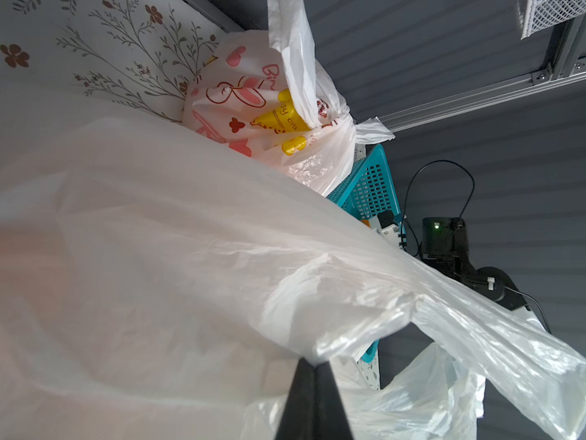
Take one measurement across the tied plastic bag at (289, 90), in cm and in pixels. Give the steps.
Physical span ≈ 20.9 cm
Edges: (223, 40), (358, 143)
Span in the image = sqrt((358 - 223)^2 + (143 - 40)^2) = 170 px
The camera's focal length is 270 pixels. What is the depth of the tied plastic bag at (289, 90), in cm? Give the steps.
Distance = focal length * physical span / span in the image = 270 * 20.9 / 170 = 33.2 cm
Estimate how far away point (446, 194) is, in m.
0.715
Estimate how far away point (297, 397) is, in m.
0.074
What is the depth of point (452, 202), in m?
0.706
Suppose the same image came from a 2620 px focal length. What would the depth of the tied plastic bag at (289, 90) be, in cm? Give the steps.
Distance = focal length * physical span / span in the image = 2620 * 20.9 / 170 = 322.1 cm
